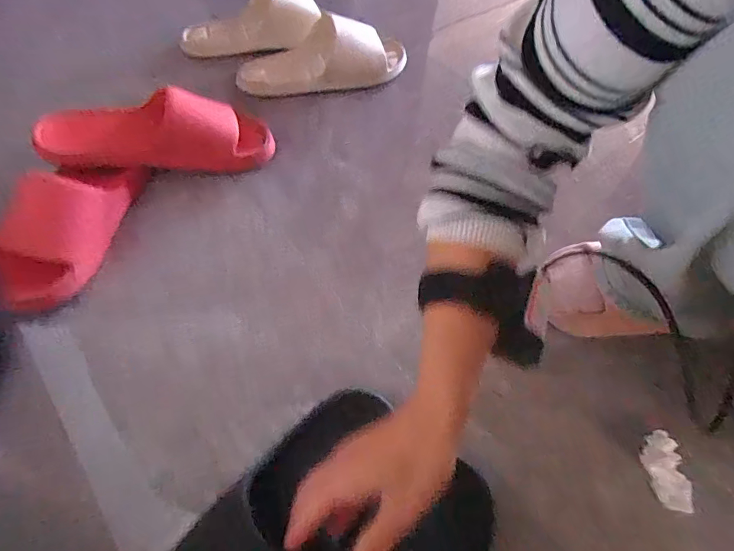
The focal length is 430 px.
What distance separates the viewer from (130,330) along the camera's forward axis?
0.43 metres

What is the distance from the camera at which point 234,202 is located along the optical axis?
1.782ft

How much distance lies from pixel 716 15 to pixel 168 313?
18.66 inches

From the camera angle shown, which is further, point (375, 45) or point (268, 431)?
point (375, 45)

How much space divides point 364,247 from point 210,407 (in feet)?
0.79

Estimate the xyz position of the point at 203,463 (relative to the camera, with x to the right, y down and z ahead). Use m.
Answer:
(-0.143, 0.165, 0.375)

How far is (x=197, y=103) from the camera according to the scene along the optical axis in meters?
0.55

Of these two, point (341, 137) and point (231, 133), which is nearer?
point (231, 133)

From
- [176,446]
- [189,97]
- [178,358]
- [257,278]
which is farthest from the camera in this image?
[189,97]

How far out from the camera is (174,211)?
52.8cm

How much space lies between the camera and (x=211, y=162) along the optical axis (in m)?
0.56

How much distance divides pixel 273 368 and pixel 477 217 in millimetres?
268

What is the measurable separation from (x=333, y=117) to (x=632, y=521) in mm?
606

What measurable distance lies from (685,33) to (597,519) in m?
0.38

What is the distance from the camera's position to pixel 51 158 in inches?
19.78

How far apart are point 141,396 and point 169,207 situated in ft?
0.78

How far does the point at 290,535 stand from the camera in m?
0.28

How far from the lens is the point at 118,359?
0.41 meters

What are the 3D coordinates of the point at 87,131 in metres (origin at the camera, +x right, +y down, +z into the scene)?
(-0.336, -0.173, 0.515)

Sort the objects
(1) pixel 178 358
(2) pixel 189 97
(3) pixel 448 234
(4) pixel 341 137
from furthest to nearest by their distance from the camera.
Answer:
(4) pixel 341 137, (2) pixel 189 97, (1) pixel 178 358, (3) pixel 448 234

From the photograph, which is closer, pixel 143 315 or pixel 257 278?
pixel 143 315

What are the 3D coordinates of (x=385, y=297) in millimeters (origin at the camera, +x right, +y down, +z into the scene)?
(20, 25, 480)

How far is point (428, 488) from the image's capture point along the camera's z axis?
25.5 centimetres
